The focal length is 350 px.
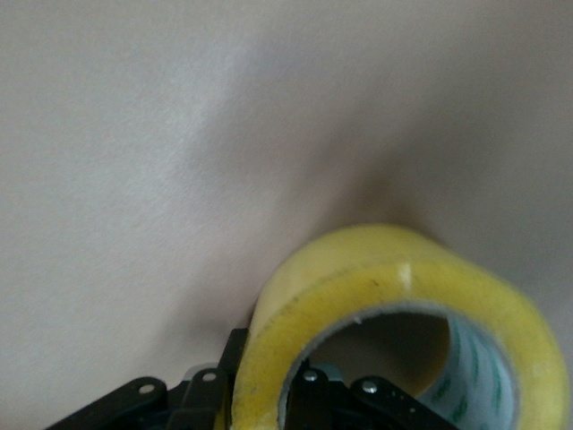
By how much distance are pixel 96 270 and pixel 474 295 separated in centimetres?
13.5

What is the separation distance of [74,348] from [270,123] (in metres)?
0.124

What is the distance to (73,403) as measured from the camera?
15.2 cm

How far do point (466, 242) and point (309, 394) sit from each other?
0.276ft

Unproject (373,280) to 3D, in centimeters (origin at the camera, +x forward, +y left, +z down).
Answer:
(10.1, -2.5, 1.8)

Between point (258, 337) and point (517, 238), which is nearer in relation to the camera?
point (258, 337)

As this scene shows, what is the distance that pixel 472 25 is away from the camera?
0.117 meters

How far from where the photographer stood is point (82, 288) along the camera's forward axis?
0.137 meters

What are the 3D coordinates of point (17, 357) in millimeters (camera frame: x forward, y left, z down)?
(144, 114, 58)

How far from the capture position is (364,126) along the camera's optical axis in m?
0.123

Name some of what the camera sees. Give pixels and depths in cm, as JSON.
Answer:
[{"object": "tape", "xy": [376, 269], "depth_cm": 10.1}]

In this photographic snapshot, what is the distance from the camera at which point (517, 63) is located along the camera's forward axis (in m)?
0.119

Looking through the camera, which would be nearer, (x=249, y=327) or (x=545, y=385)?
(x=545, y=385)

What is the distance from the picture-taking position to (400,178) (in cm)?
12.8

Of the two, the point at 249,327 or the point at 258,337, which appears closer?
the point at 258,337

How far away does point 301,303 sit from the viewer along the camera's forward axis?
4.06 inches

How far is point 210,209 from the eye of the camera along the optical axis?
131 millimetres
